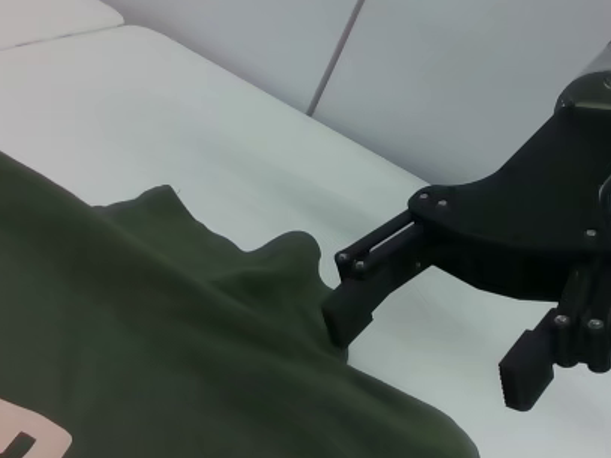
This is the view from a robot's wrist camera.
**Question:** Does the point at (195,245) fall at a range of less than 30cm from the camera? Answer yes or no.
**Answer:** No

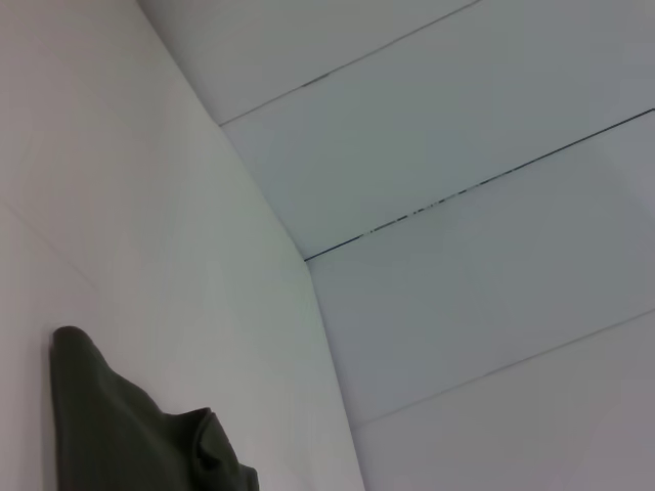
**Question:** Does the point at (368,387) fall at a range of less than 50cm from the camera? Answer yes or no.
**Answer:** No

